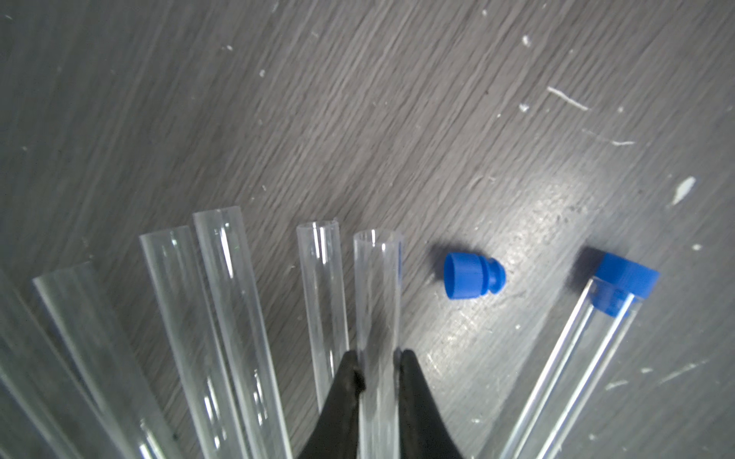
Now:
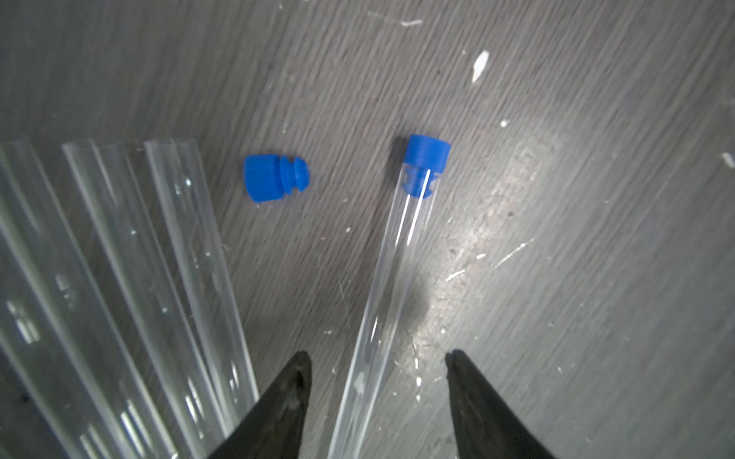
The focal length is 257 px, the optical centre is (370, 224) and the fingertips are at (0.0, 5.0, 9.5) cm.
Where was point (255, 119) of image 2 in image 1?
[450, 214]
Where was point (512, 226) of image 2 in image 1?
[685, 345]
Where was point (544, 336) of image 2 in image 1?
[696, 457]
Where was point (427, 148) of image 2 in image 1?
[632, 273]
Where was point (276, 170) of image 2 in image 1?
[483, 274]
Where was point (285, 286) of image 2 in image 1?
[444, 371]
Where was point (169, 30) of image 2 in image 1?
[389, 124]
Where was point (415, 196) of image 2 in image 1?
[610, 315]
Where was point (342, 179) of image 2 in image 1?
[522, 279]
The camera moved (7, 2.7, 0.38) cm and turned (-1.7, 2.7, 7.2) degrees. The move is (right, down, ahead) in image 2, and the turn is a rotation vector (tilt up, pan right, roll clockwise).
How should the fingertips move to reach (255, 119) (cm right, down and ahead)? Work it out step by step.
Same point in image 1: (450, 214)
Lens distortion: small
With the camera's turn undone = (450, 214) rotated by (1.7, -2.7, -7.2) degrees = (435, 197)
Shift in x = 435 - 255 = 180 px
Pixels from centre = 435 - 370 = 65 px
Depth = (focal length * move right - pixels from centre * move ahead) / shift = (257 * 7 - 65 * 0.38) / 180 = (1799 - 24.7) / 180 = 1774.3 / 180 = 9.9 cm
Right of the camera ≈ -4.4 cm
Down from the camera ≈ -3.8 cm
From the fingertips = (right, down, depth) - fingertips = (-4.4, -3.8, 9.9) - (0.0, 5.0, 9.5) = (-4.4, -8.8, 0.4) cm
If I closed now, would that point be between the fingertips? no
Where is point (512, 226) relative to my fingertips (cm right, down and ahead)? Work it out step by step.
Same point in image 1: (685, 345)
Lens distortion: small
With the camera's turn undone = (685, 345) rotated by (1.7, -2.7, -7.2) degrees = (664, 293)
Shift in x = 664 - 512 = 152 px
Pixels from centre = 664 - 370 = 294 px
Depth = (focal length * move right - pixels from centre * move ahead) / shift = (257 * 7 - 294 * 0.38) / 152 = (1799 - 111.72) / 152 = 1687.28 / 152 = 11.1 cm
Right of the camera = (x - centre x) * depth / focal length = (512 - 370) * 11.1 / 257 = 6.1 cm
Down from the camera = (y - centre y) * depth / focal length = (226 - 224) * 11.1 / 257 = 0.1 cm
From the fingertips = (right, down, depth) - fingertips = (6.1, 0.1, 11.1) - (0.0, 5.0, 9.5) = (6.1, -4.9, 1.6) cm
If I closed now, would that point be between the fingertips? no
